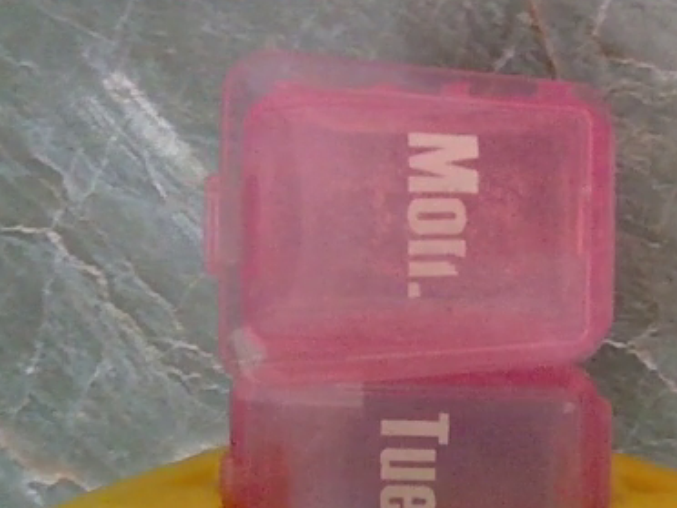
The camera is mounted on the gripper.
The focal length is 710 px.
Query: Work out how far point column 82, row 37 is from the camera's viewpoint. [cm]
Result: 10.7 cm
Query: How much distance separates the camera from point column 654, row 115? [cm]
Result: 8.9 cm
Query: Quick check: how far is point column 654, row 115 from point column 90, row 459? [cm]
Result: 10.4 cm
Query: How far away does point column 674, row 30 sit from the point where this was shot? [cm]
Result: 8.5 cm
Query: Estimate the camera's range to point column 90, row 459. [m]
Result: 0.125 m
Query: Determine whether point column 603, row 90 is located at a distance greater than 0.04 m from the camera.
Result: yes
